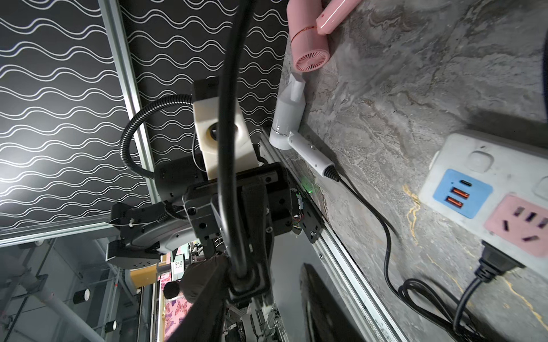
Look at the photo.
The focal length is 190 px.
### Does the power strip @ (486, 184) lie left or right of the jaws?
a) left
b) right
b) right

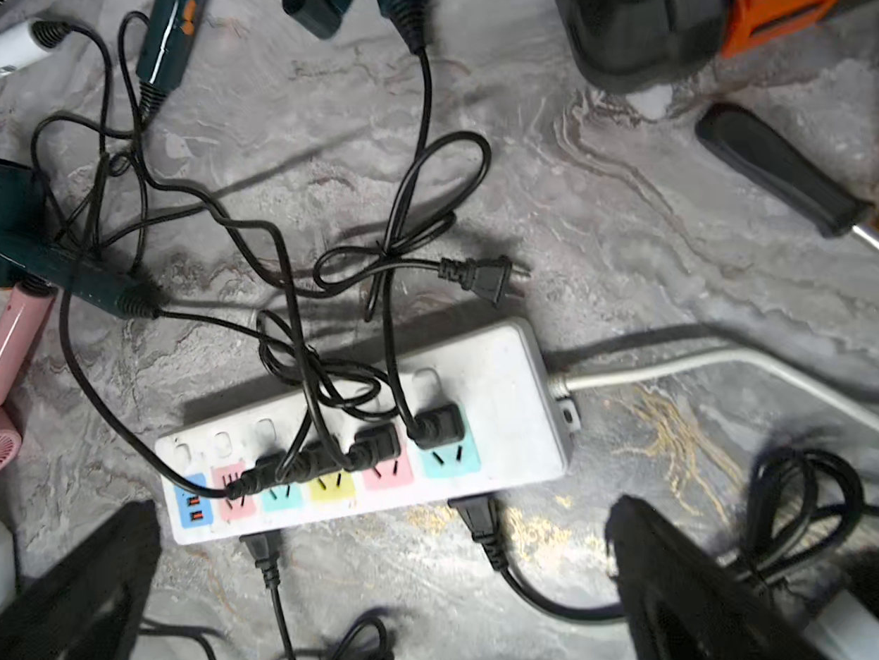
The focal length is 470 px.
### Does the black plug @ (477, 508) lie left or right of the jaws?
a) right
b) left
a) right

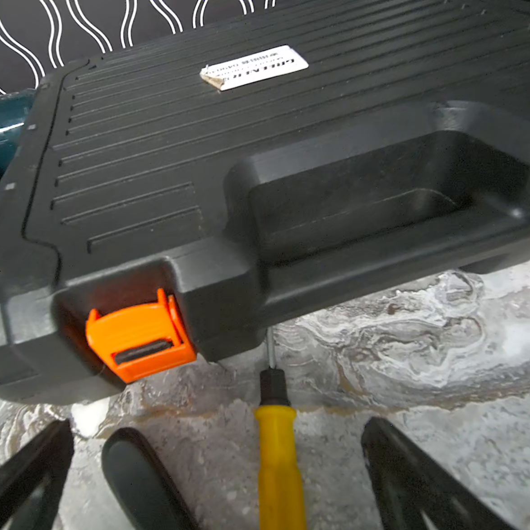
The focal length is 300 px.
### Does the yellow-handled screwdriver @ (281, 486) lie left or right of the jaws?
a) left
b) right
b) right

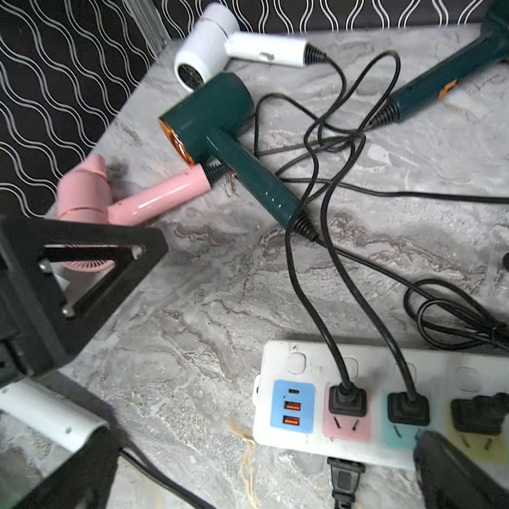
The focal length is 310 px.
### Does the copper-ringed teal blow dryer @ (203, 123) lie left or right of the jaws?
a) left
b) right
a) left

